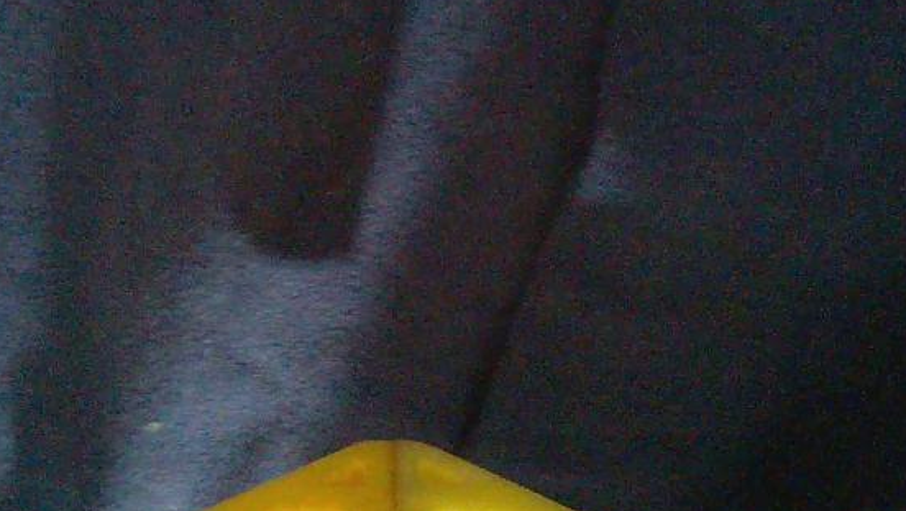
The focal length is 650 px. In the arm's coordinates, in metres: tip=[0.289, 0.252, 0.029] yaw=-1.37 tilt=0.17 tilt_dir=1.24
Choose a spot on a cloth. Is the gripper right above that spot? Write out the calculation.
Cloth: pixel (273, 309)
Spot straight below the gripper: (406, 413)
Error right in the picture ≈ -0.021 m
Error up in the picture ≈ 0.018 m
Picture right, in the arm's axes = (cos(yaw), sin(yaw)) = (cos(-1.37), sin(-1.37)) = (0.199, -0.980)
Picture up, in the arm's axes = (-sin(yaw), cos(yaw)) = (0.980, 0.199)
Move = error right · picture right + error up · picture up = -0.021 · (0.199, -0.980) + 0.018 · (0.980, 0.199) = (0.013, 0.024) m
Target = tip + move = (0.289, 0.252) + (0.013, 0.024) = (0.302, 0.276) m
Distance to move = √(0.013² + 0.024²) = 0.027 m
Lined up (within 0.02 m)? 0.027 ≥ 0.02, so no
